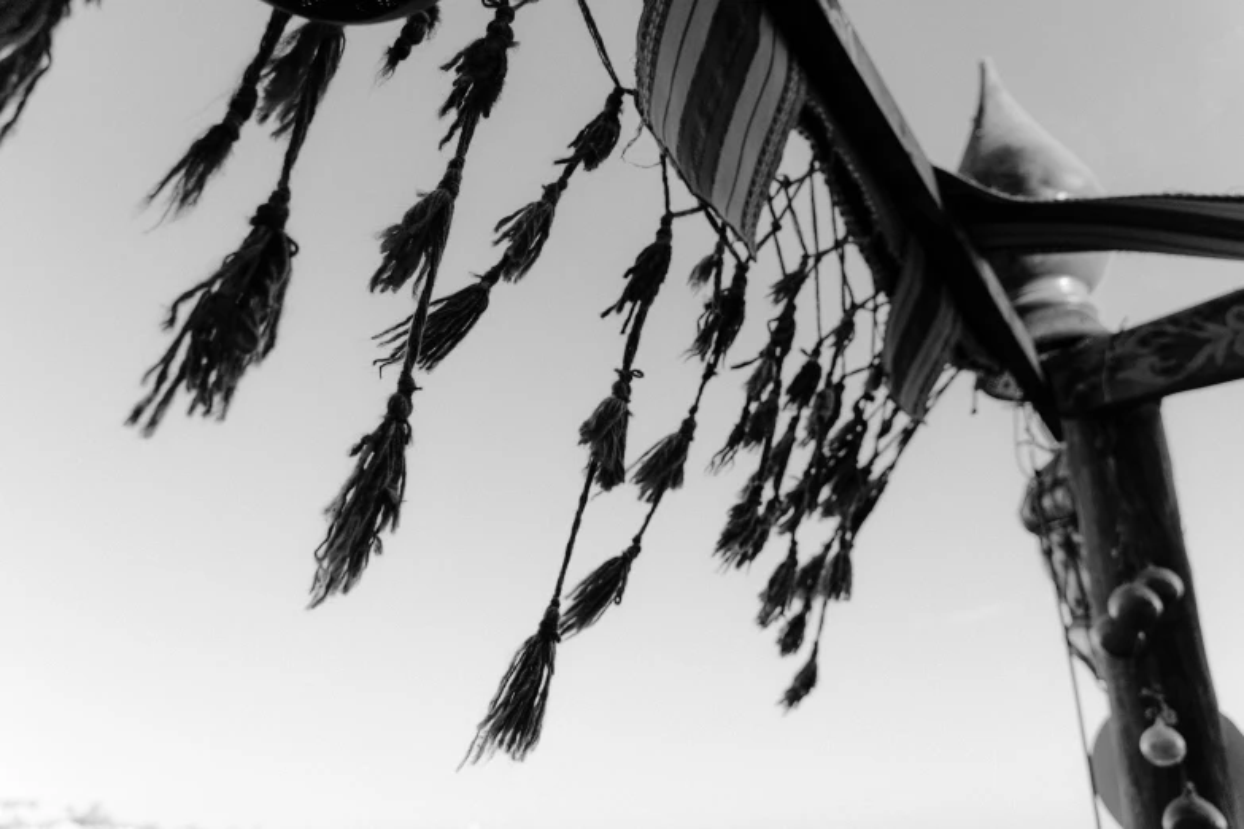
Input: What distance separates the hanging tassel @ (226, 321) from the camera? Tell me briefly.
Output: Estimated at 16.8in.
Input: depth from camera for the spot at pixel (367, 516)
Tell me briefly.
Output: Roughly 19.6in.
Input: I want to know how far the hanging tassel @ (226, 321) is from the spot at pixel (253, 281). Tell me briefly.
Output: approx 0.9in
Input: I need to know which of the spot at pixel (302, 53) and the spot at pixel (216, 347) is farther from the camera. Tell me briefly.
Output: It's the spot at pixel (302, 53).
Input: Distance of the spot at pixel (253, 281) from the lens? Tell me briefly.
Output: About 17.2in from the camera.
